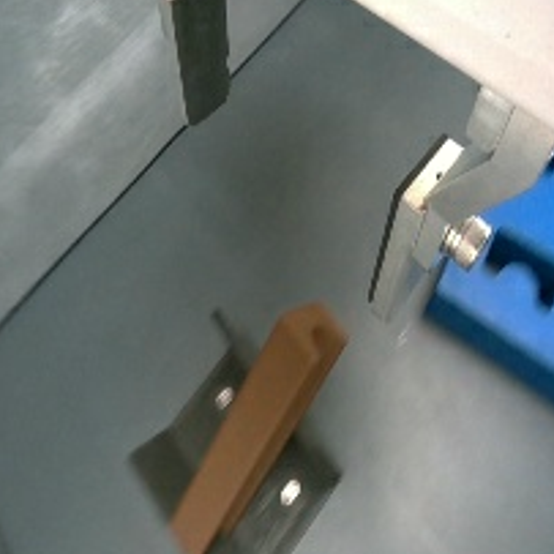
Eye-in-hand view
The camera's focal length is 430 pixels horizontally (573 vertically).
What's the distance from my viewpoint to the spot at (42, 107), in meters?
~0.38 m
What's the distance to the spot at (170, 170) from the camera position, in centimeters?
~43 cm
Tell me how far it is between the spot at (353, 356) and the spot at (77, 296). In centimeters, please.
~26 cm
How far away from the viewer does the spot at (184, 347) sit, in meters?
~0.37 m
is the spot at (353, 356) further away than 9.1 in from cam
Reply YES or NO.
YES
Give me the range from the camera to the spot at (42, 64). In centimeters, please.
~37 cm
